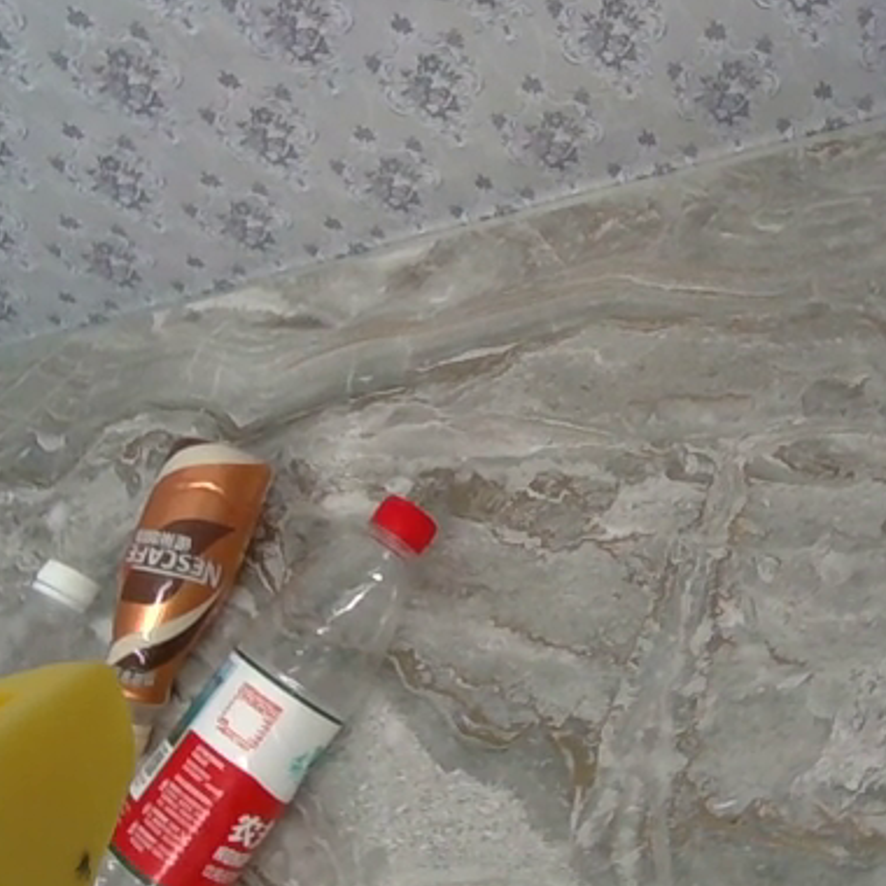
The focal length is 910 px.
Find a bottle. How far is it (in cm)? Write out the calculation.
Position in the image: (208, 793)
Opposite edges: (211, 678), (317, 754)
Size in the image = √((317 − 211)² + (754 − 678)²) = 130 px
True size ≈ 5.9 cm
Depth = focal length × true size ÷ size in the image = 910 × 5.9 ÷ 130 = 41.3 cm
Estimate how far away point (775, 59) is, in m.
0.559
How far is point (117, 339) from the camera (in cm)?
67.8
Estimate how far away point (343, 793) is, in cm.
42.3
